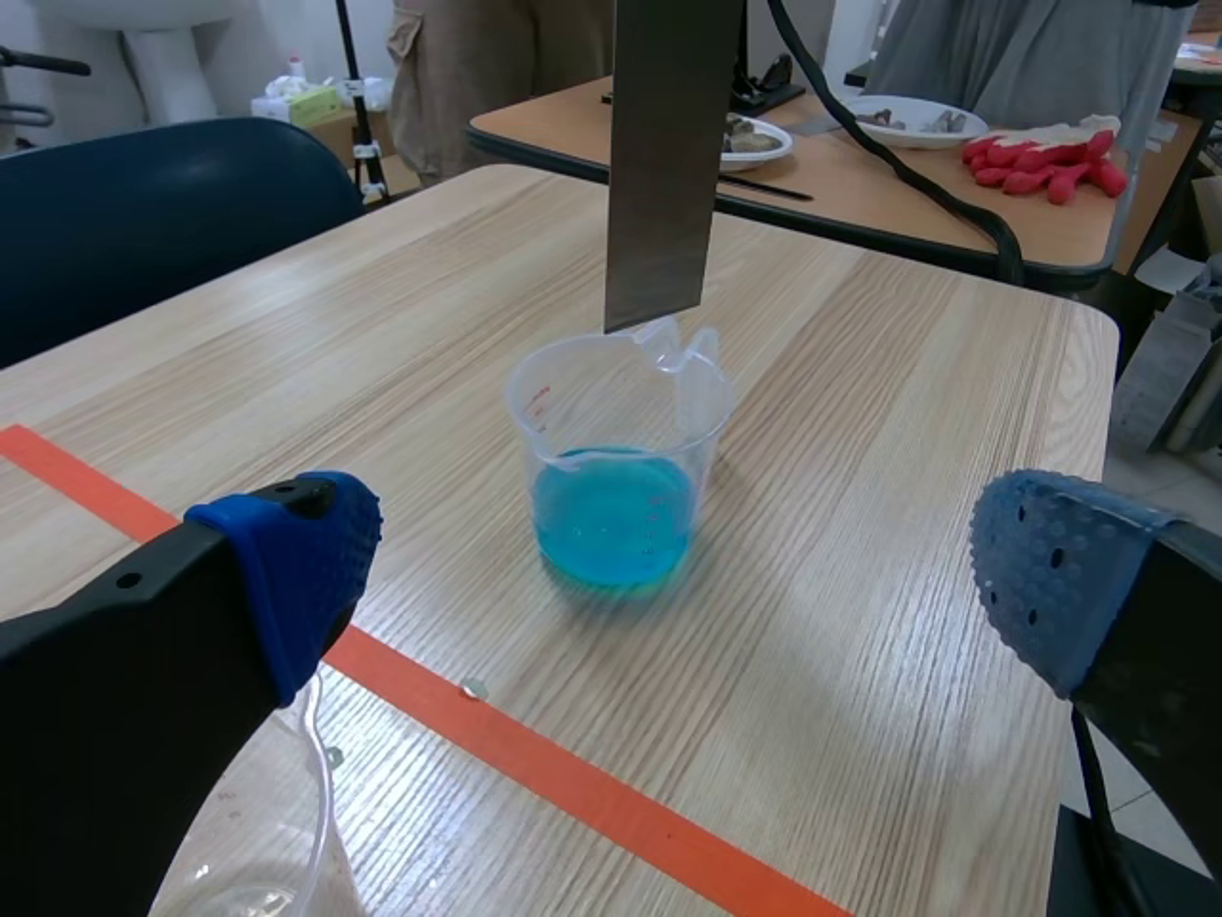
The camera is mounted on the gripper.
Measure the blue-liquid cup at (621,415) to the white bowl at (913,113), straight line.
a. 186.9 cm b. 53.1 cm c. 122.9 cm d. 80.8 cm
d.
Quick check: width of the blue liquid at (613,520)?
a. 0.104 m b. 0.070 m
b.
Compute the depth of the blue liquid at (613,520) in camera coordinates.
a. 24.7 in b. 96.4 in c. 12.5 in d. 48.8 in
c.
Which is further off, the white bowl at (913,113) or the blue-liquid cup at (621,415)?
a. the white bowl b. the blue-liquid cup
a.
